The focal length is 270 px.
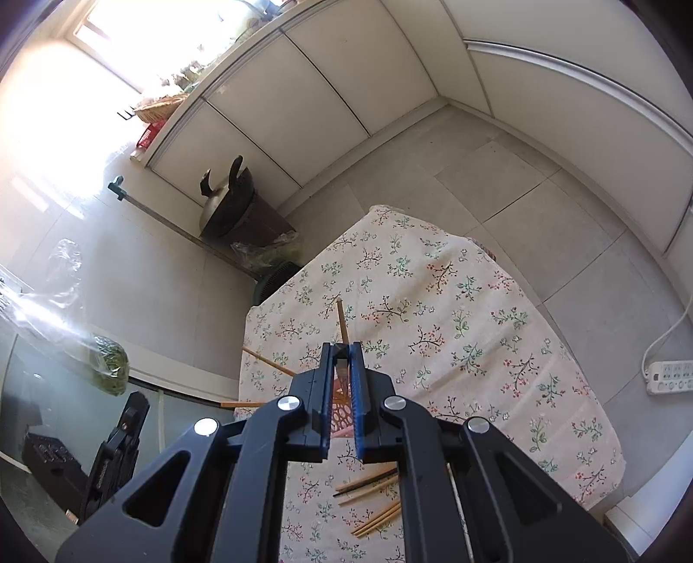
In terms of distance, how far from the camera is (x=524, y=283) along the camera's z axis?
54.5 centimetres

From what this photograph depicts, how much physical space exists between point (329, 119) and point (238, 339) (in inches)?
37.38

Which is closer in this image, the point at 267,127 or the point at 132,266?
the point at 132,266

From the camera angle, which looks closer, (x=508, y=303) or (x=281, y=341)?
(x=508, y=303)

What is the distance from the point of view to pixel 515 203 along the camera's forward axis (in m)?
0.64

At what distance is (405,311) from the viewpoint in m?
0.42

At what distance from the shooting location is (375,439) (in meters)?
0.07

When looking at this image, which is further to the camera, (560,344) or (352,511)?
(352,511)

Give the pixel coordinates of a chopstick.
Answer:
(341, 318)

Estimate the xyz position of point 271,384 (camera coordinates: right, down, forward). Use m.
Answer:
(-0.146, 0.203, 0.515)

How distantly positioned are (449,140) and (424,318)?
2.854ft

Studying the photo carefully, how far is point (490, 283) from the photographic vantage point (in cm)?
35.4

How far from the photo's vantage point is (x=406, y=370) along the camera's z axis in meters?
0.38

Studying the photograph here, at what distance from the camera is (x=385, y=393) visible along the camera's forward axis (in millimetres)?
88

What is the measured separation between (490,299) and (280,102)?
1012 mm

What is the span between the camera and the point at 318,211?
1.18 metres

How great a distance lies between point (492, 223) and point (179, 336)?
3.168 ft

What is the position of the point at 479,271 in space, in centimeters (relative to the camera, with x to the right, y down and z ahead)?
(21.1, -2.2, 37.1)
